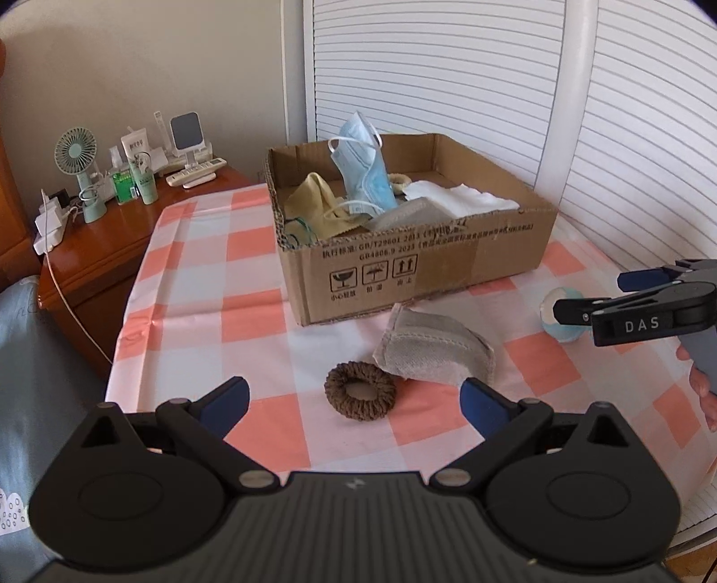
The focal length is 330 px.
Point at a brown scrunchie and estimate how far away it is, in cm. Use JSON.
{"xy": [361, 390], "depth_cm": 22.2}
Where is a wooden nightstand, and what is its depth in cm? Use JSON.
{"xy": [103, 251], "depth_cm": 45.4}
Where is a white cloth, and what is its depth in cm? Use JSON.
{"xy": [457, 202], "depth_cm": 34.5}
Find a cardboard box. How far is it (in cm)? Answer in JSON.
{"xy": [448, 265], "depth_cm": 26.5}
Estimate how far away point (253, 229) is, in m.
0.377
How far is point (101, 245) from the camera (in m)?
0.469
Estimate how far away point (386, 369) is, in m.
0.213
